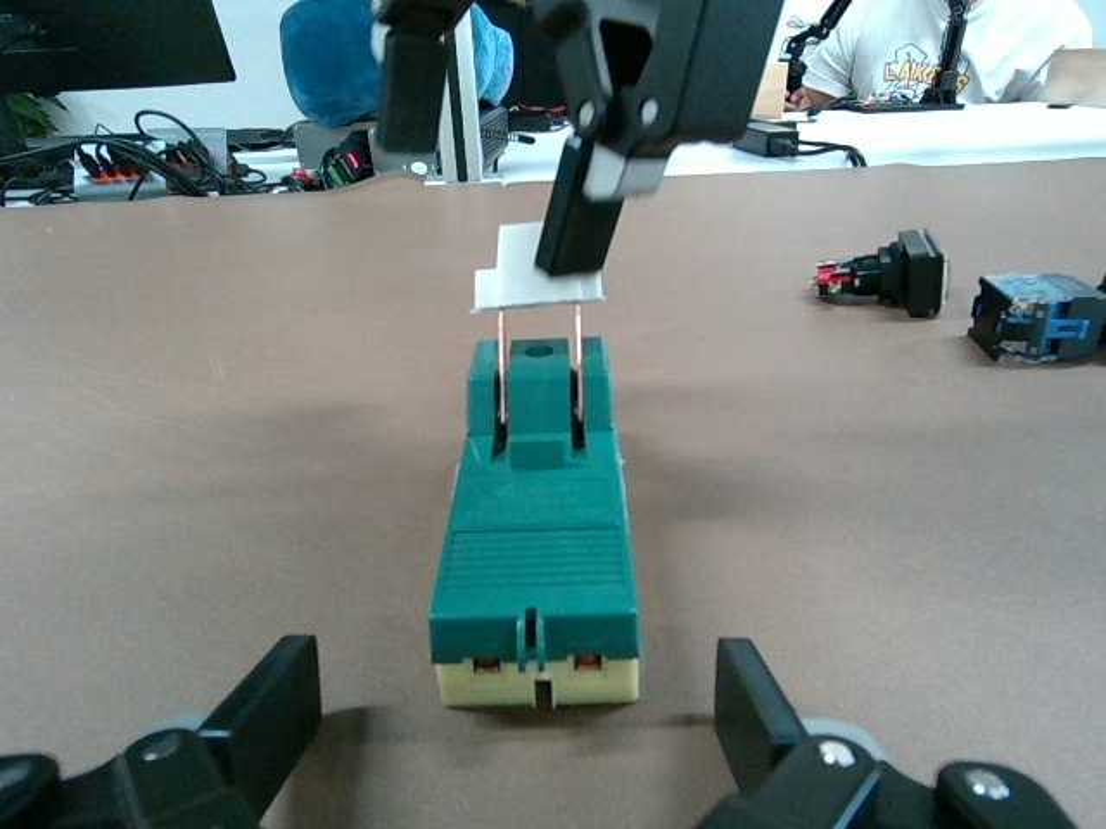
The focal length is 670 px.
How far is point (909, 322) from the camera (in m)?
0.34
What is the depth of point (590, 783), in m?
0.13
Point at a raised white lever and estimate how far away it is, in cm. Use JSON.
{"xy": [540, 275], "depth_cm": 19.9}
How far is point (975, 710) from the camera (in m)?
0.14
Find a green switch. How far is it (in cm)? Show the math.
Location: (538, 553)
Opposite edges: (448, 518), (625, 506)
Size in pixels = √((625 - 448)² + (518 - 506)²) = 177 px
Real size ≈ 4.3 cm
Depth = focal length · real size / size in pixels = 670 · 4.3 / 177 = 16.3 cm
